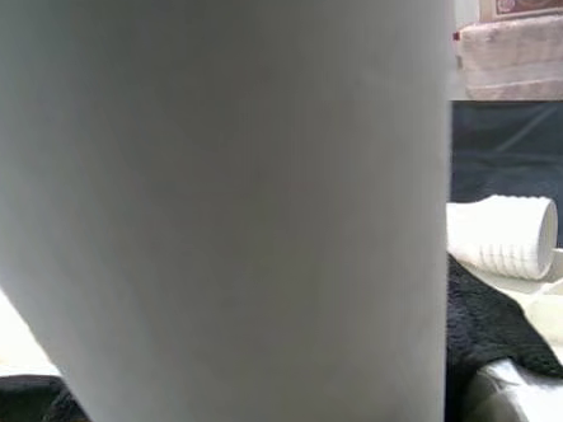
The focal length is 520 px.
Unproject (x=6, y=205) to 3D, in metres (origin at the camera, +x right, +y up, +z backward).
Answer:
(-0.026, 0.001, -0.046)

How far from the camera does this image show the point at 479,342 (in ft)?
0.225

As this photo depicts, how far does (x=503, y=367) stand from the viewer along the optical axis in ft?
0.224

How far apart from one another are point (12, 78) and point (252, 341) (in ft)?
0.109

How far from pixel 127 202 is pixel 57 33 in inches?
0.57

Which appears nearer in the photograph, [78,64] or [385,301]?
[78,64]

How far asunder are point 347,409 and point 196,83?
0.044 metres

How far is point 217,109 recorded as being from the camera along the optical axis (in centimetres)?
4.1

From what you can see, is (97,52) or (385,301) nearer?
(97,52)

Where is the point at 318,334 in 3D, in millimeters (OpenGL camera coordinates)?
(4, -13, -56)

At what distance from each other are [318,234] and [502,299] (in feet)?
0.138

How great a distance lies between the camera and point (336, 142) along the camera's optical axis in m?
0.047

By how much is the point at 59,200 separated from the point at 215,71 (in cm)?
1.8

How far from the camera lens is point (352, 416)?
0.064 metres

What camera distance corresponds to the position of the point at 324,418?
6.2 centimetres

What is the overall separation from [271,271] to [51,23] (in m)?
0.028

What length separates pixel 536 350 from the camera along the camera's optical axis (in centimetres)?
6.8

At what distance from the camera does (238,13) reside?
39 mm

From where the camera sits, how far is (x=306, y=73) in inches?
1.70

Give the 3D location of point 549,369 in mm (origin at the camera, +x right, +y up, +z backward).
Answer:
(34, -21, -68)
